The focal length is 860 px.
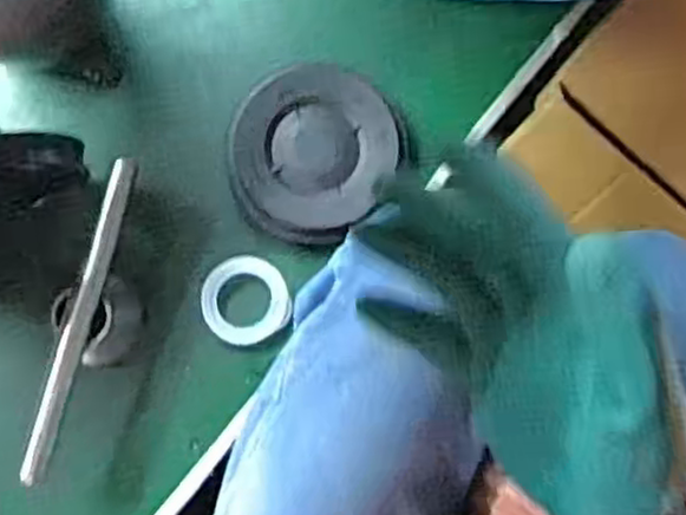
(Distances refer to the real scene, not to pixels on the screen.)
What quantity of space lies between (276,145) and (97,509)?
279 millimetres

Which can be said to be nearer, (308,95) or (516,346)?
(516,346)

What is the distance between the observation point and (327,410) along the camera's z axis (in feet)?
1.585

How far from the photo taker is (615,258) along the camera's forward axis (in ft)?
0.887

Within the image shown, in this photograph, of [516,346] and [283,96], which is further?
[283,96]

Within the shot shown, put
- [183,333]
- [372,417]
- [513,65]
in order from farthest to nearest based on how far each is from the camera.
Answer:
1. [513,65]
2. [183,333]
3. [372,417]

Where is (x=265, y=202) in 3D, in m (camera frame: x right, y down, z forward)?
(-0.053, -0.037, 0.576)

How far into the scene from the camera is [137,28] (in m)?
0.596

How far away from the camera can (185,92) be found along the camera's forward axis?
599 millimetres

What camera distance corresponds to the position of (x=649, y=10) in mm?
630

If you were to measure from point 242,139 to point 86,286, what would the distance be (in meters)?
0.145

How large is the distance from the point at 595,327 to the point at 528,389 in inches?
2.65

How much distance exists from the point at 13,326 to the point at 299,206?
0.212m

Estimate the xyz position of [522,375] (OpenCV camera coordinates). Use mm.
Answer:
(70, 46, 337)

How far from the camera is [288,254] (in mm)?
576

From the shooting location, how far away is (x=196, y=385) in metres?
0.577

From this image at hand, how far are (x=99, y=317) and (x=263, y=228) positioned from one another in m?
0.124

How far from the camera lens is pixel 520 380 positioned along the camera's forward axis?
1.112ft

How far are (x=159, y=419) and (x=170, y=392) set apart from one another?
0.020 meters

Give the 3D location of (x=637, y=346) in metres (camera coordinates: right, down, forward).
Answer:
(0.090, 0.027, 0.268)

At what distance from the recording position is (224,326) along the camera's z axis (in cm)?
57.5

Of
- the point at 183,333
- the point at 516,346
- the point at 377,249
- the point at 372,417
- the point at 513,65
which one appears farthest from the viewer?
the point at 513,65

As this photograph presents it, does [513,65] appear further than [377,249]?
Yes
